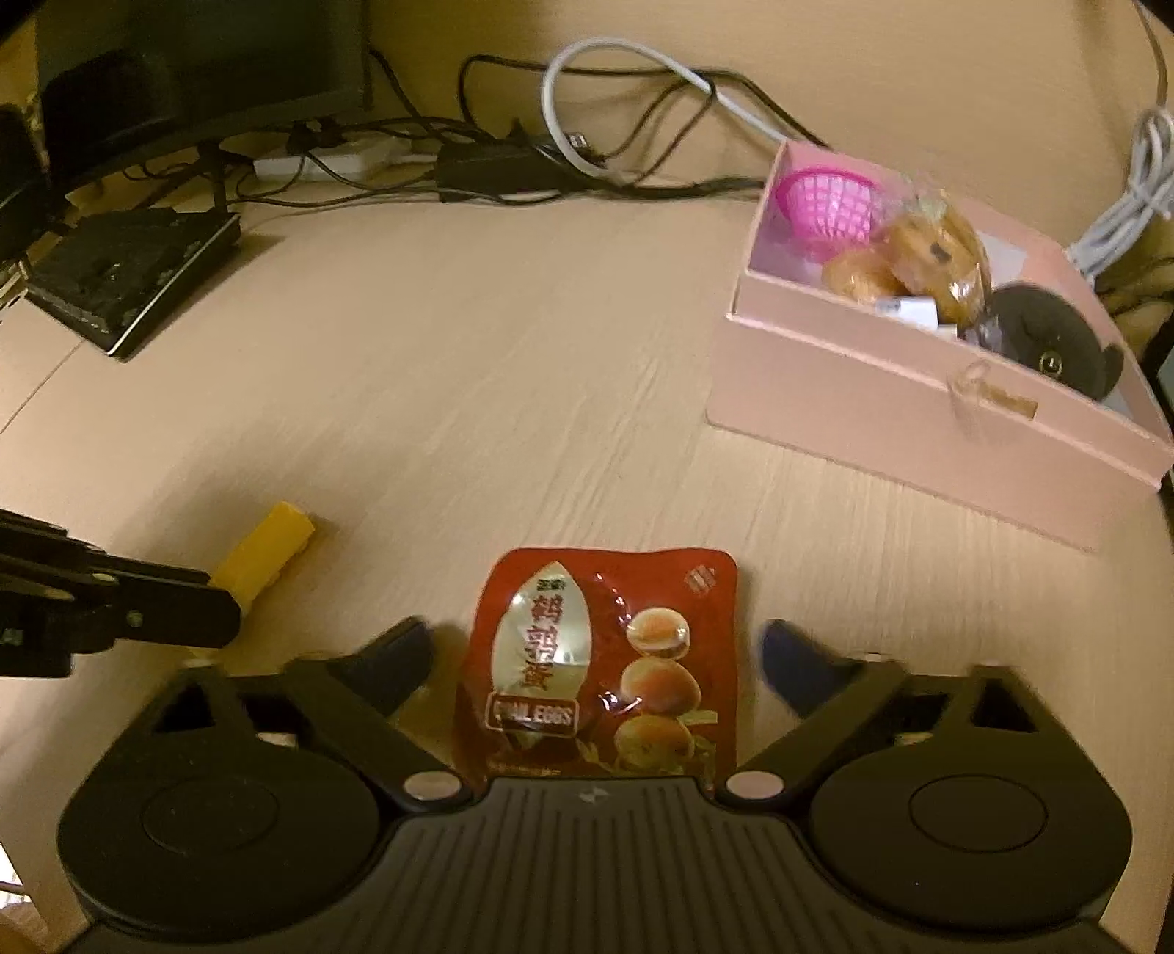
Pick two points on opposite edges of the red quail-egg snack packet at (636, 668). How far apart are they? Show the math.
Physical size ≈ 7.3 cm
Edge pixels: (463, 668), (736, 668)
Size in pixels = 736 - 463 = 273 px
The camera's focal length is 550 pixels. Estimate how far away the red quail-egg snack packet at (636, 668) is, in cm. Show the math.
Depth = focal length × physical size / size in pixels = 550 × 7.3 / 273 = 14.7 cm
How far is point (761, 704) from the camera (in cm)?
14.7
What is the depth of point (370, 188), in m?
0.362
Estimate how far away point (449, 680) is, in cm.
15.0
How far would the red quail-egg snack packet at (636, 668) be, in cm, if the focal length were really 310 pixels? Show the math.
Depth = focal length × physical size / size in pixels = 310 × 7.3 / 273 = 8.3 cm
